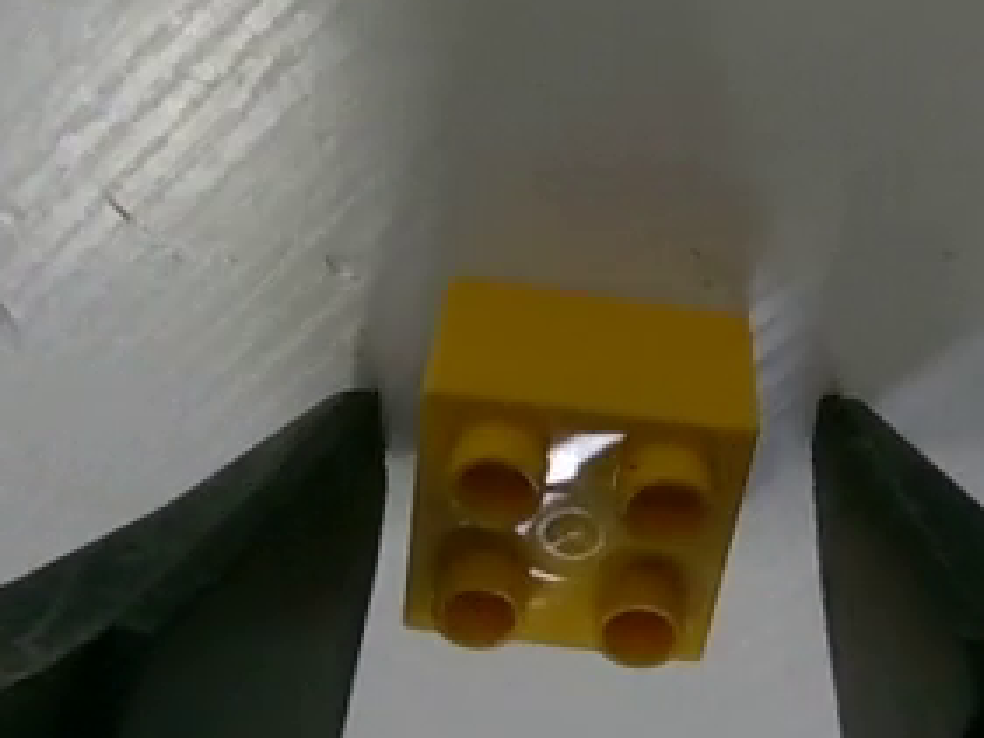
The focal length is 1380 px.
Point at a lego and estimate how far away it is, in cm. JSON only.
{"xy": [590, 421], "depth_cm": 12.9}
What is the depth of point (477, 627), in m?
0.14
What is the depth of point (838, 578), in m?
0.12
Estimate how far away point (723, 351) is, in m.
0.14
